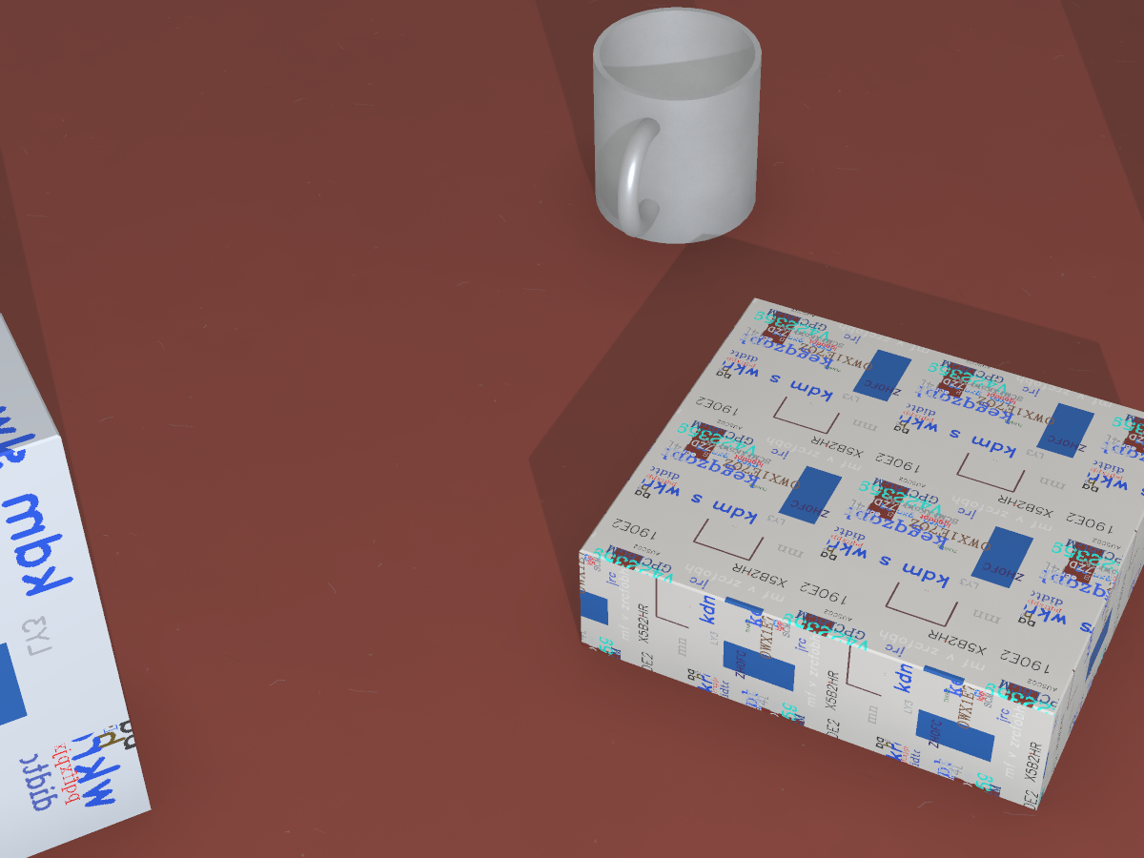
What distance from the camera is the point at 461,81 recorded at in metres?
1.197

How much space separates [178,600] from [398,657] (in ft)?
0.324

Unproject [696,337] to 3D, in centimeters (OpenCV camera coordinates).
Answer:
(5.8, -4.2, 103.7)

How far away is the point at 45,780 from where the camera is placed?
31.73 inches

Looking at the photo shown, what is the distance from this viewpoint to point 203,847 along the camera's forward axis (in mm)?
829

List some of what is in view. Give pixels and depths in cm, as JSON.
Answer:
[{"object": "mug", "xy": [676, 141], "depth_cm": 104.8}]

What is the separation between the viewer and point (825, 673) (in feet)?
2.753

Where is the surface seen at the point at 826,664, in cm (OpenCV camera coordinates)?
(9.5, 8.8, 83.6)

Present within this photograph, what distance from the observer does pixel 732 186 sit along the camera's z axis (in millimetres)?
1078

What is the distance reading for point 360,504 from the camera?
0.961m

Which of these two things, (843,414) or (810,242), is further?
(810,242)

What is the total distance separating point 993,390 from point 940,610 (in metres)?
0.128

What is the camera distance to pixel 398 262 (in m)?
1.083

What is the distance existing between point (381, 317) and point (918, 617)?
1.098 feet

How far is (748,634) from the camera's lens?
33.28 inches

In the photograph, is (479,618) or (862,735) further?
(479,618)

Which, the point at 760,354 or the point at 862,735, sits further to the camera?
the point at 760,354

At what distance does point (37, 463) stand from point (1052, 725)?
0.366 meters
